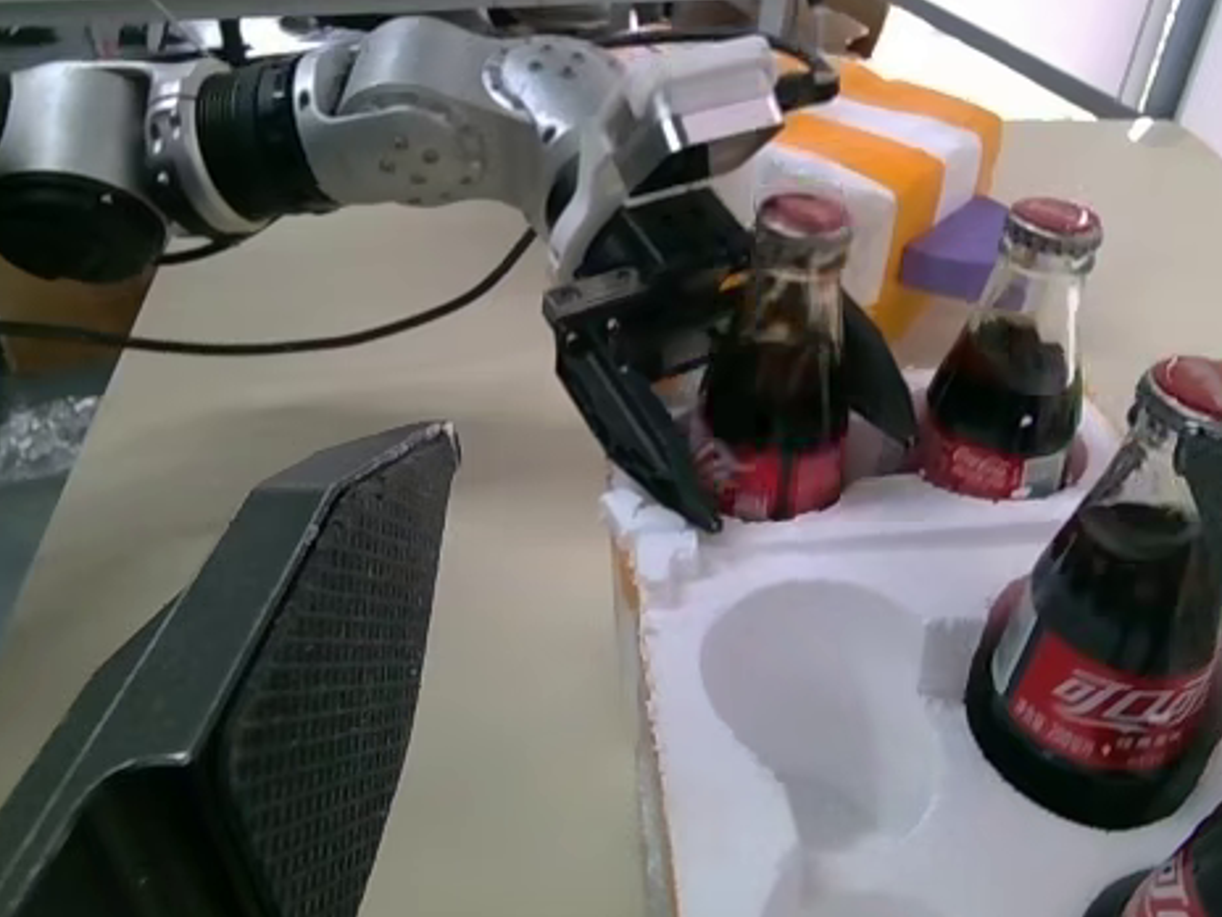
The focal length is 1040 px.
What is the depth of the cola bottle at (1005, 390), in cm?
32.1
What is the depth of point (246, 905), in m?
0.061
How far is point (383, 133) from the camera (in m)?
0.373
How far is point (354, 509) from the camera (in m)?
0.078
